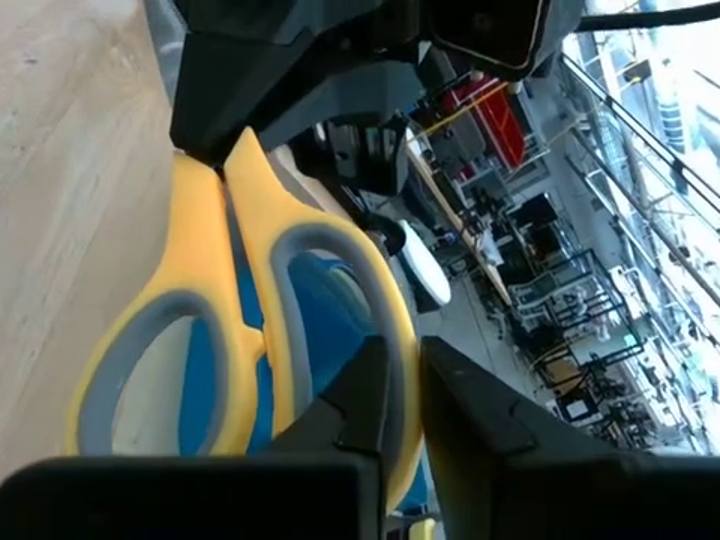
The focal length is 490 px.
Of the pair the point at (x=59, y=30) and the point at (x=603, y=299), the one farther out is the point at (x=603, y=299).
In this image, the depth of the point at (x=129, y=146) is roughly 35.2 centimetres.
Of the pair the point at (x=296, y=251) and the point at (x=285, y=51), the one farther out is the point at (x=285, y=51).
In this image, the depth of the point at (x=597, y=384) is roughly 480.2 centimetres.
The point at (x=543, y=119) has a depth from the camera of 465.2 centimetres.
